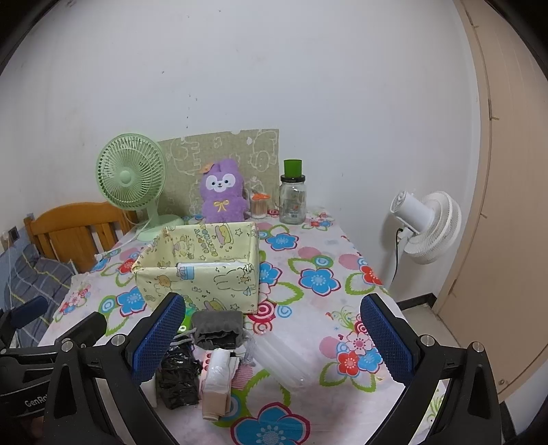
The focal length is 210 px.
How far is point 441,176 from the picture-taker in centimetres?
73.0

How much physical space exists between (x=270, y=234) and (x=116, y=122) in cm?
70.4

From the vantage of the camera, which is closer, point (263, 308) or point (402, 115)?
point (263, 308)

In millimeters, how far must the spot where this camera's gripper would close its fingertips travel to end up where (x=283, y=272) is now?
293

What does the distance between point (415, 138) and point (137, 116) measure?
106.5 centimetres

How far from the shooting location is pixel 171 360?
0.690ft

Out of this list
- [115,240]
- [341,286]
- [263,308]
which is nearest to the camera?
[263,308]

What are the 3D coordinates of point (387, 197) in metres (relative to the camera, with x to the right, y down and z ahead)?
(0.470, -0.151, 0.759)

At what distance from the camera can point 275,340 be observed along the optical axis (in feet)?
0.905

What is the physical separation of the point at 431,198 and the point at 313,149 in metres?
0.486

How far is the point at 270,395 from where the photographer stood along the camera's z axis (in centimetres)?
19.8

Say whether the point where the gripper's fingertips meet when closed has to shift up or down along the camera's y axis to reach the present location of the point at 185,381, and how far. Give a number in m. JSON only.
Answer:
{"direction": "down", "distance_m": 0.136}

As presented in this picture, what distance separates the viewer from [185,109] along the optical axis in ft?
1.846

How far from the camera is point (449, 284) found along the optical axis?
0.933 metres

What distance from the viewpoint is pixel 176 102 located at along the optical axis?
0.545m

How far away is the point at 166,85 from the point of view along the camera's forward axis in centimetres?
50.9

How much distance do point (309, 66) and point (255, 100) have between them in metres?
0.222

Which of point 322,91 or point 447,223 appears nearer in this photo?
point 447,223

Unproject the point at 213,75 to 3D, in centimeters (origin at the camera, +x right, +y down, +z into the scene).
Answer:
(-19.0, -51.3, 51.7)

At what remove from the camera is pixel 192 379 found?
0.648 ft

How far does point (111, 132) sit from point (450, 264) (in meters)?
1.861

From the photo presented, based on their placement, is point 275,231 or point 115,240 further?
point 115,240

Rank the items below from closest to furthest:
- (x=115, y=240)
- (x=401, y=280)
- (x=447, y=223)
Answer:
(x=447, y=223), (x=115, y=240), (x=401, y=280)

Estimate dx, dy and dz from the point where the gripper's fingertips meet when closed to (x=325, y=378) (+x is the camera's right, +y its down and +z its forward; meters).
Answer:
(0.065, 0.145, 0.085)

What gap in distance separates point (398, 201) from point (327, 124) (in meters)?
0.361

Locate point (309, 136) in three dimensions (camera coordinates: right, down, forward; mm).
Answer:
(124, -326, 643)

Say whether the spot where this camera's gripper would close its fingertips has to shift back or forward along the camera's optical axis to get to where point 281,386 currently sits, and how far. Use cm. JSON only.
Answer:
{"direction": "forward", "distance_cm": 8.0}
